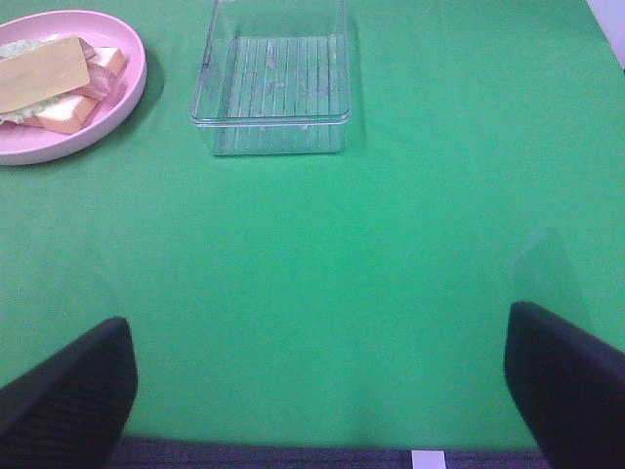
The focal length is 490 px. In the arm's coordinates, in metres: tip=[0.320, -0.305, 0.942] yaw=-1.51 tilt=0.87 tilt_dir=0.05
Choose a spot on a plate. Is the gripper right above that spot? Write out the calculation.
Plate: at (24, 146)
Where the gripper would land: (301, 431)
Gap right in the picture ≈ -0.251 m
Gap up in the picture ≈ 0.242 m
Picture right, in the arm's axes = (cos(yaw), sin(yaw)) = (cos(-1.51), sin(-1.51)) = (0.061, -0.998)
Picture up, in the arm's axes = (-sin(yaw), cos(yaw)) = (0.998, 0.061)
Move = gap right × picture right + gap up × picture up = -0.251 × (0.061, -0.998) + 0.242 × (0.998, 0.061) = (0.226, 0.265) m
Target = tip + move = (0.320, -0.305) + (0.226, 0.265) = (0.546, -0.040) m
Length of the move = √(0.226² + 0.265²) = 0.348 m
Lined up (within 0.02 m)? 0.348 ≥ 0.02, so no
